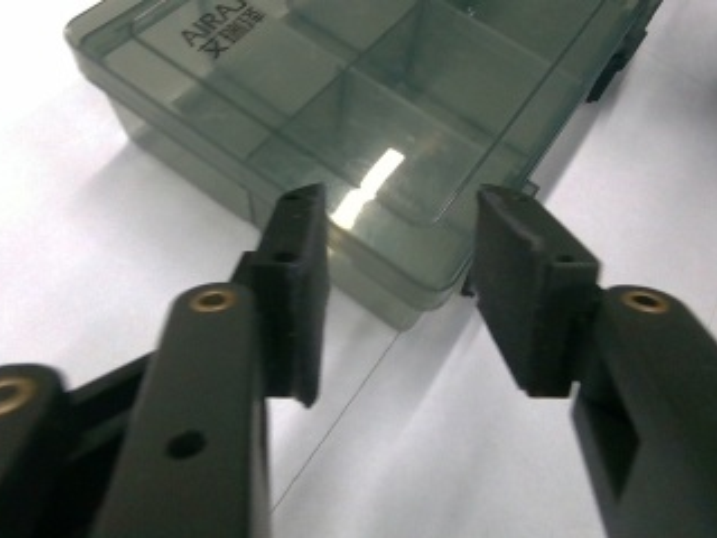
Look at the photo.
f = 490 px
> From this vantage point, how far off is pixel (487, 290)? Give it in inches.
4.1 in.
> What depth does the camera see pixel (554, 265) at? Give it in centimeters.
7.8 cm.
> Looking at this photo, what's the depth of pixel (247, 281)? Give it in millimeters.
86 mm.
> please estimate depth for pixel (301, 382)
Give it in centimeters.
9.0 cm.
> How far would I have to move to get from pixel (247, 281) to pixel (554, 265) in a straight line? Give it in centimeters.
5.2 cm.
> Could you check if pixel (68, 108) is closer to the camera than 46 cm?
Yes.
